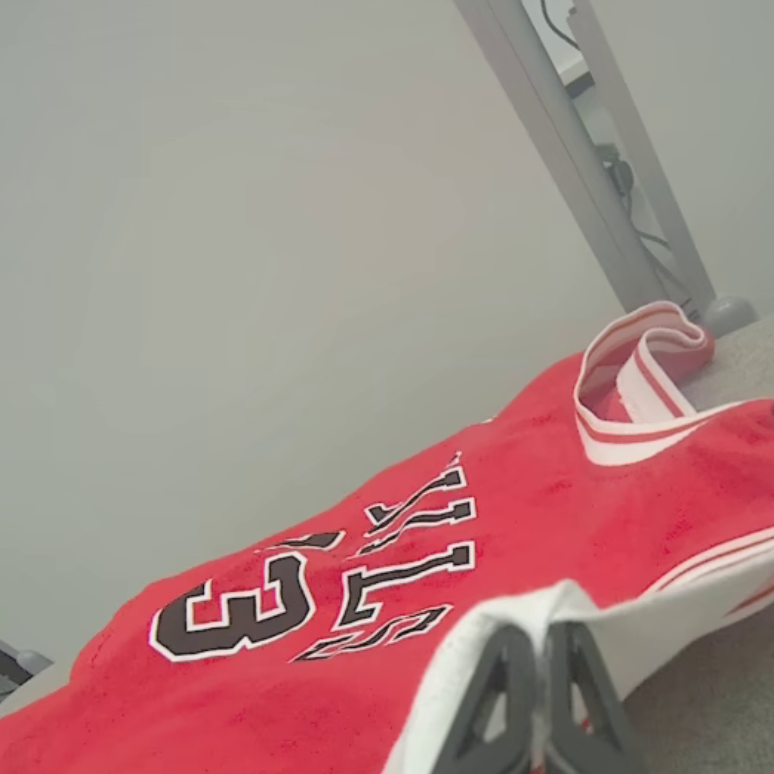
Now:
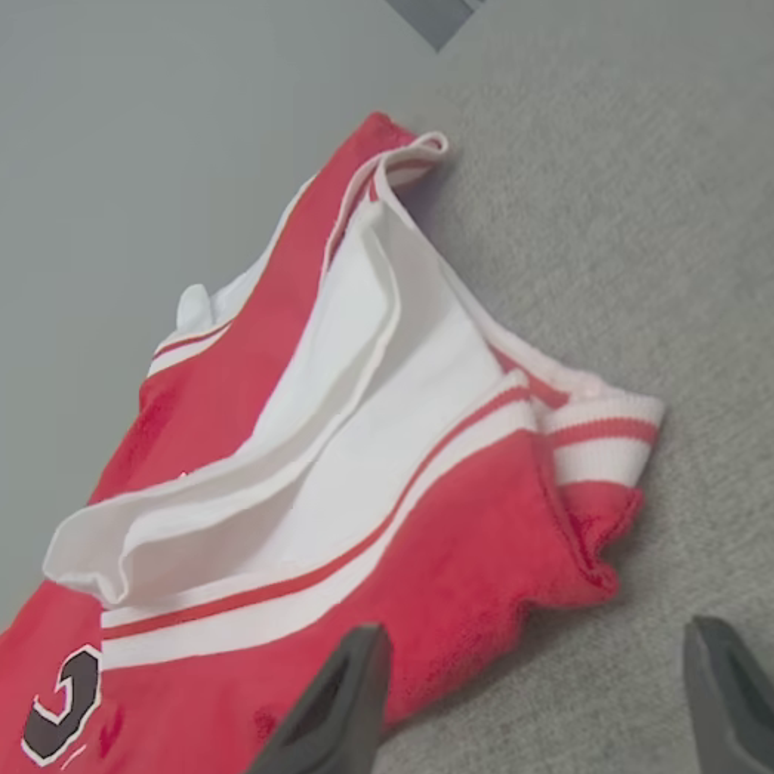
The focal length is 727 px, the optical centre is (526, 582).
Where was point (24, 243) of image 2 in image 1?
[200, 346]
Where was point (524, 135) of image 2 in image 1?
hidden
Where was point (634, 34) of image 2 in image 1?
out of view
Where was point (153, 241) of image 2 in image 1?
[312, 380]
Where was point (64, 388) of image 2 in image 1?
[173, 469]
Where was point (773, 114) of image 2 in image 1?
out of view
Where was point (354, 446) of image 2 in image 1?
hidden
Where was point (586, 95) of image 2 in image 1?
out of view
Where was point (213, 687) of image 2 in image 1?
out of view
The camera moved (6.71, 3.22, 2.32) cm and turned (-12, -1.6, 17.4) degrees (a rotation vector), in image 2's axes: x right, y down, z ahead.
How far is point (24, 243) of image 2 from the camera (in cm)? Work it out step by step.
Match in image 1: (200, 346)
Lens distortion: too large to triangulate
Depth by eye ~ 58.7 cm
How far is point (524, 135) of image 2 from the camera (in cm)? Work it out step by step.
Match in image 1: hidden, so can't triangulate
Depth by eye ~ 18.8 cm
